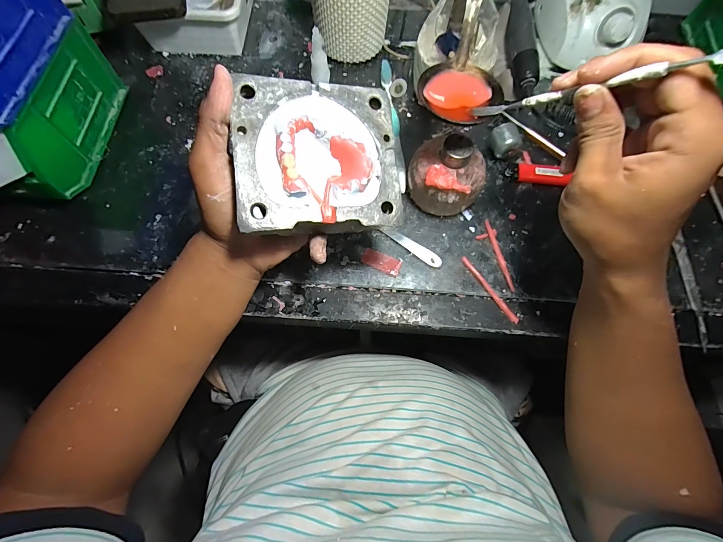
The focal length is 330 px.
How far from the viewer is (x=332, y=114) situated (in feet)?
0.856

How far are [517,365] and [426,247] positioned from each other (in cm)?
25.0

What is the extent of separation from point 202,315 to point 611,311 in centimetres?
30.8

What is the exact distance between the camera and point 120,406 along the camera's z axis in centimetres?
25.9

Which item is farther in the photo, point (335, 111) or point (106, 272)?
point (106, 272)

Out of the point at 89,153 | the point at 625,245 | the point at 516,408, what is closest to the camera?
the point at 625,245

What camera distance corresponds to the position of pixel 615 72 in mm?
192

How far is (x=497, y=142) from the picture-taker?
0.367 meters

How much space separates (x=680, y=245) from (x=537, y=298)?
0.164m

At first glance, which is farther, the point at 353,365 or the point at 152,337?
the point at 353,365

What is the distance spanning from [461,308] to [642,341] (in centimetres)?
13.6

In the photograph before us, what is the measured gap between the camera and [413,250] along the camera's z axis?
34.3cm

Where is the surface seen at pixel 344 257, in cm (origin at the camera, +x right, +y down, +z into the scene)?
(-1.7, -1.4, 33.8)

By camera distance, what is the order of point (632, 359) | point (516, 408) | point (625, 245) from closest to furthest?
point (625, 245) < point (632, 359) < point (516, 408)

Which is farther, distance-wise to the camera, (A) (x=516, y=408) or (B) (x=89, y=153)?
(A) (x=516, y=408)

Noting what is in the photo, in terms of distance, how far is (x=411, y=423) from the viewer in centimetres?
29.6

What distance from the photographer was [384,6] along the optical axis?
38.3cm

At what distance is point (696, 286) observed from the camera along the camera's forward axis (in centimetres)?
33.4

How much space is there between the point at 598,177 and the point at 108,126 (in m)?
0.475

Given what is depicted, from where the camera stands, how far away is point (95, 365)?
0.847 feet

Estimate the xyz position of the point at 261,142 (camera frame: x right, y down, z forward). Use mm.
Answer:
(-73, -94, 243)

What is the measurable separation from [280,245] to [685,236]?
416 millimetres

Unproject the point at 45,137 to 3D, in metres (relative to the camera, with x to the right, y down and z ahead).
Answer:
(-0.287, -0.122, 0.304)
